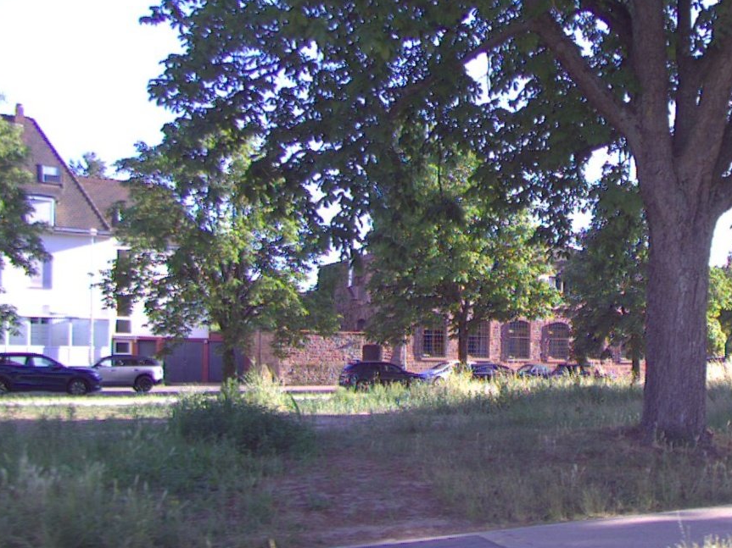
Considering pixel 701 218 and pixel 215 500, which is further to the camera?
pixel 701 218

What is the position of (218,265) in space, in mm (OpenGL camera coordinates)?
(-5570, 247, -33947)

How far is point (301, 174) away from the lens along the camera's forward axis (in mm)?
10159

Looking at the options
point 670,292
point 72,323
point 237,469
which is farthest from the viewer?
point 72,323

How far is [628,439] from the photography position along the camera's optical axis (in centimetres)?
941

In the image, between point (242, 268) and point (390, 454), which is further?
point (242, 268)

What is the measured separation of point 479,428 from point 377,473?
4.06 metres

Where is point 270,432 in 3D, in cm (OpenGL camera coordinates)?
(-109, -179, -996)

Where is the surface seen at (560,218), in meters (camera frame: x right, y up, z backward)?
(3.36, 0.95, -14.29)

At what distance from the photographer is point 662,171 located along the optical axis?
32.7 ft

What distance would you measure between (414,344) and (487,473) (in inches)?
1674

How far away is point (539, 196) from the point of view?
15.2 metres

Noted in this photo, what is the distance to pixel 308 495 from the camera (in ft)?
23.3

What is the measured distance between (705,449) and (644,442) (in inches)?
29.9

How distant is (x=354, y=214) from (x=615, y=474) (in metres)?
4.01

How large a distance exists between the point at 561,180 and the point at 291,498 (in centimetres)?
898

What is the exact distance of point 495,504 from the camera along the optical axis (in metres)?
7.14

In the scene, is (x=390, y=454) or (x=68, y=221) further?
(x=68, y=221)

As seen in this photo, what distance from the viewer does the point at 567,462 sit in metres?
8.57

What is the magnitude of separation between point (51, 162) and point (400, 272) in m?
23.3

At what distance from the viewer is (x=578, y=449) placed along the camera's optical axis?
905 cm

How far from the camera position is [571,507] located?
711 centimetres

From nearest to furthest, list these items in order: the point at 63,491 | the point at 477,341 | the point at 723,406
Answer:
the point at 63,491
the point at 723,406
the point at 477,341
